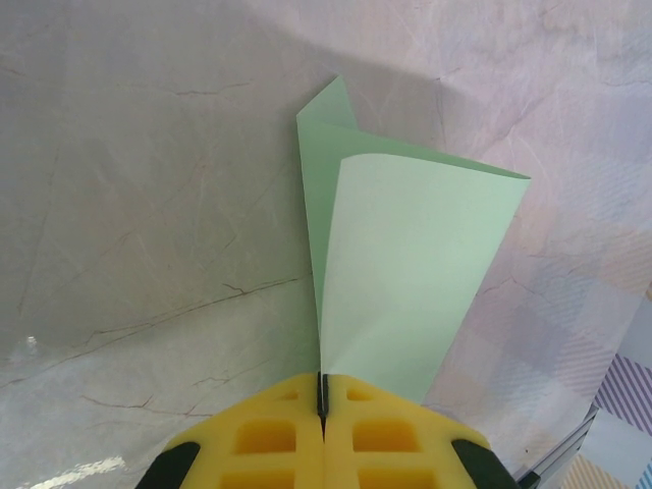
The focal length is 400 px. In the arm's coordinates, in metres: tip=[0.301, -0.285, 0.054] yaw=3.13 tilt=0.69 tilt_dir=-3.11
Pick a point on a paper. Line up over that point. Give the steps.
Paper: pixel (408, 275)
Going straight down, the gripper lands at: (245, 327)
Gap right in the image ≈ 0.044 m
Gap up in the image ≈ 0.012 m
Image right, in the arm's axes = (cos(yaw), sin(yaw)) = (cos(3.13), sin(3.13)) = (-1.000, 0.012)
Image up, in the arm's axes = (-sin(yaw), cos(yaw)) = (-0.012, -1.000)
Move = gap right * image right + gap up * image up = 0.044 * (-1.000, 0.012) + 0.012 * (-0.012, -1.000) = (-0.044, -0.011) m
Target = tip + move = (0.301, -0.285) + (-0.044, -0.011) = (0.257, -0.296) m
Length of the move = sqrt((-0.044)^2 + (-0.011)^2) = 0.045 m
Lined up already (within 0.02 m)? 0.045 >= 0.02, so no
